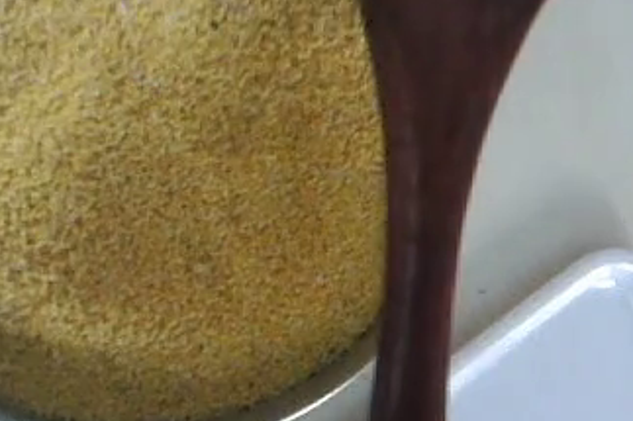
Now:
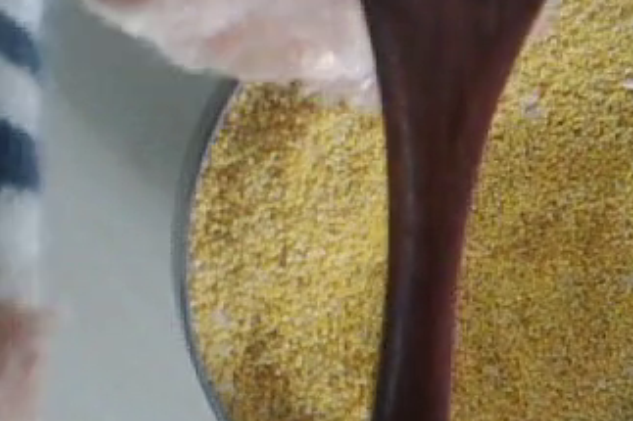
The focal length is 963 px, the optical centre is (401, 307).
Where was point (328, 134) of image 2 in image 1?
out of view
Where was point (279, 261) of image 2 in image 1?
out of view
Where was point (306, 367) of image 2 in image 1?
out of view
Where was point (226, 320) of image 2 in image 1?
out of view
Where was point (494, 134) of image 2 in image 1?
[185, 21]
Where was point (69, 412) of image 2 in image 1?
out of view
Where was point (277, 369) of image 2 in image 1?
out of view
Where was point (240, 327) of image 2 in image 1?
out of view
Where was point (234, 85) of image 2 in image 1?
out of view
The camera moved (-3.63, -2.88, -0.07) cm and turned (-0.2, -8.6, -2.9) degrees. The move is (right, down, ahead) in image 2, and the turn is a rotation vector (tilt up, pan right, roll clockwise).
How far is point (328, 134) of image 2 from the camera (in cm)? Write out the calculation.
Same point in image 1: out of view, so can't triangulate
Depth by eye ~ 21.1 cm
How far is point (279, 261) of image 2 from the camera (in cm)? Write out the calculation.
Same point in image 1: out of view, so can't triangulate
Depth by eye ~ 21.4 cm
